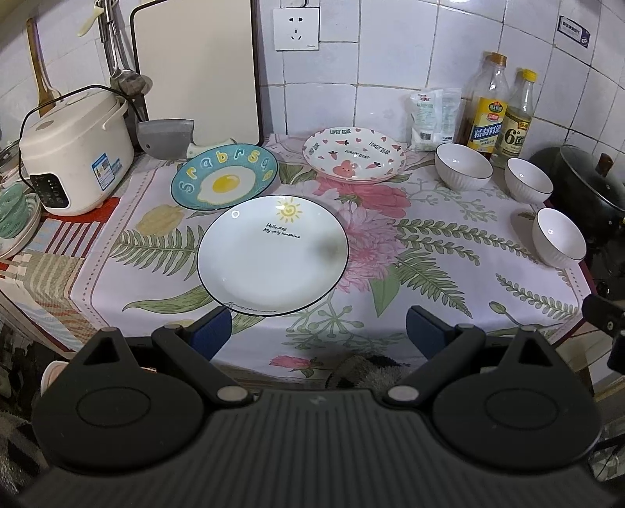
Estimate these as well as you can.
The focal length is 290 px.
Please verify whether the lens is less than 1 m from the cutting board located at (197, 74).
Yes
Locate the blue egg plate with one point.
(224, 178)
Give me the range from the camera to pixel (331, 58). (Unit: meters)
~0.502 m
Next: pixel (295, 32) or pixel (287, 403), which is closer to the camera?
Pixel (287, 403)
